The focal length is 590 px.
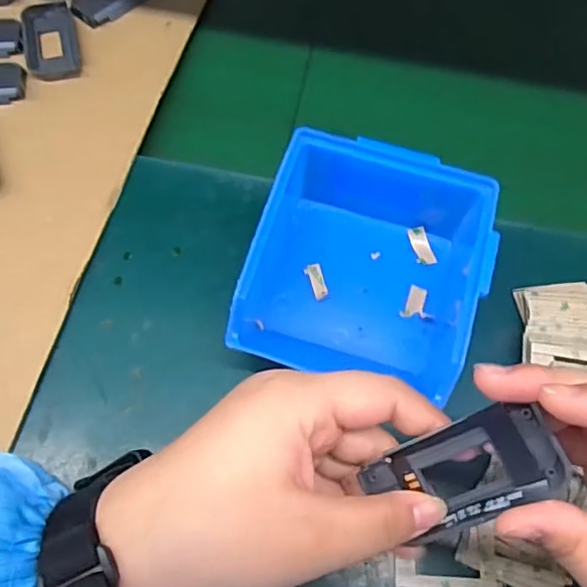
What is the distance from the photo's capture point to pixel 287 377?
22.6cm

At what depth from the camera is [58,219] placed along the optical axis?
0.374 m

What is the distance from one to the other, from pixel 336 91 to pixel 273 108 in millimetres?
53

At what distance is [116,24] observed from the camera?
45.6 cm

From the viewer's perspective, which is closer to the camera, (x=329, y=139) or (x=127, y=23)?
(x=329, y=139)

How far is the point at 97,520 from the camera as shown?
211 mm

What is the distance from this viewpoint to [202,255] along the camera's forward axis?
375 mm

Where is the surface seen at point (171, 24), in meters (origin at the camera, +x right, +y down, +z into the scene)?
(-0.095, -0.209, 0.459)

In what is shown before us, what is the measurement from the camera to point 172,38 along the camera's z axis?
1.483 ft

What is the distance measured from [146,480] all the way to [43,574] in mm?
45

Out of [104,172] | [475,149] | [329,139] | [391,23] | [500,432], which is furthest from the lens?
[391,23]

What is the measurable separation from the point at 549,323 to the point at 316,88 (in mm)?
240

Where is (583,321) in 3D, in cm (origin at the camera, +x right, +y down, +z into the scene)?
(17.5, 1.7, 35.7)

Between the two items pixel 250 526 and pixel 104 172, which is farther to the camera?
pixel 104 172

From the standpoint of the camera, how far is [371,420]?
226 millimetres

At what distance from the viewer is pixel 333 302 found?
36.6 cm

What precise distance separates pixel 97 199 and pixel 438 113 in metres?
0.267

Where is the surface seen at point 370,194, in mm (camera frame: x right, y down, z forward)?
(48, -62, 369)

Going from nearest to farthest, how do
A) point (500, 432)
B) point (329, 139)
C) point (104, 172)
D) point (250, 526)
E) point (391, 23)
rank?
point (250, 526)
point (500, 432)
point (329, 139)
point (104, 172)
point (391, 23)

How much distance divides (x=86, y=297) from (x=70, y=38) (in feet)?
0.708

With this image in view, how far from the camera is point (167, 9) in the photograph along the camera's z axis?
46.6cm

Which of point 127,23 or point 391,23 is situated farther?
point 391,23

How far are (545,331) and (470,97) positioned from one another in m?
0.214
